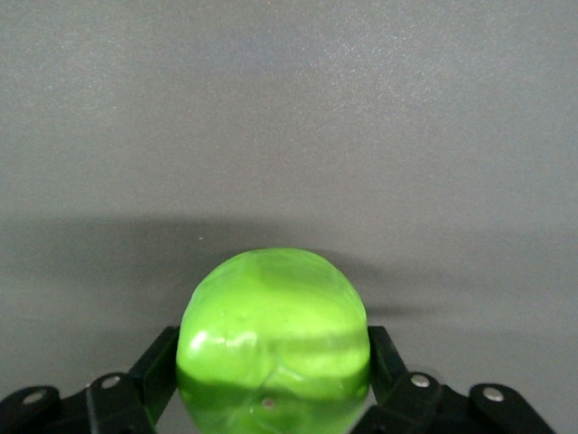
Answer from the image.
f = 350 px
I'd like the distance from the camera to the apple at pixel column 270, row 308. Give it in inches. I'd estimate 4.7 inches.
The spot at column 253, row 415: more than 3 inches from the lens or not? yes
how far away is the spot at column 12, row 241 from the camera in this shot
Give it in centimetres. Maybe 17.0 centimetres.
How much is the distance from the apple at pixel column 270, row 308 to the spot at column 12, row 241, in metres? The distance is about 0.141 metres.
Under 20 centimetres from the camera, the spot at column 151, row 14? yes
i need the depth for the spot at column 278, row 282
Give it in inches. Estimated at 5.0 inches.
